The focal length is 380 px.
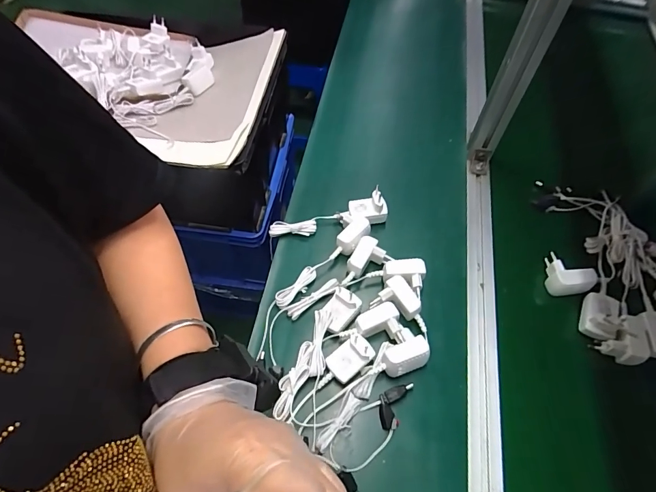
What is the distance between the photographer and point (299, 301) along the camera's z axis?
55.0 centimetres

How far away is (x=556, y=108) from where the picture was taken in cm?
130.4

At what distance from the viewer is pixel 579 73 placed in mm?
1169

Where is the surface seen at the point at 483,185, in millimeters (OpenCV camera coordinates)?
(285, -112, 706)

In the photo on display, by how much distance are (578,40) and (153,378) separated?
4.367 ft

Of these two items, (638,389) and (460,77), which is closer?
(638,389)

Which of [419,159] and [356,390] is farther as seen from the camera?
[419,159]

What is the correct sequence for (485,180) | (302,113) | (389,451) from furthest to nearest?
(302,113)
(485,180)
(389,451)

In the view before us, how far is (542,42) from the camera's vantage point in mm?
545

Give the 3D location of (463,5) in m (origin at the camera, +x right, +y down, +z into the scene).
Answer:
(0.371, -0.658, 1.052)

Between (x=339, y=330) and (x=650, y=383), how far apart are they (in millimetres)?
452

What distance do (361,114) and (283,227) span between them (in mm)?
442

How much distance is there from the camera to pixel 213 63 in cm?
85.4

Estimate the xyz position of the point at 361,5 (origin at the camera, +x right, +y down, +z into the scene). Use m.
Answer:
(0.096, -0.687, 1.095)

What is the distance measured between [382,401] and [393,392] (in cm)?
1.8

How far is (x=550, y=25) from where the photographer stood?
20.65 inches

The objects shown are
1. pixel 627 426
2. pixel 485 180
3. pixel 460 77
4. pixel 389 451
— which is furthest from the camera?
pixel 460 77

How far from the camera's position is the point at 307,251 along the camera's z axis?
63.2 cm

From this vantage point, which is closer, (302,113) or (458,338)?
(458,338)

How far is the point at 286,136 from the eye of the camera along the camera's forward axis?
41.49 inches

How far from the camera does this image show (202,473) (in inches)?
8.02

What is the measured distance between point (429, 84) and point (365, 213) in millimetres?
402

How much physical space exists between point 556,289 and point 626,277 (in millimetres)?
115
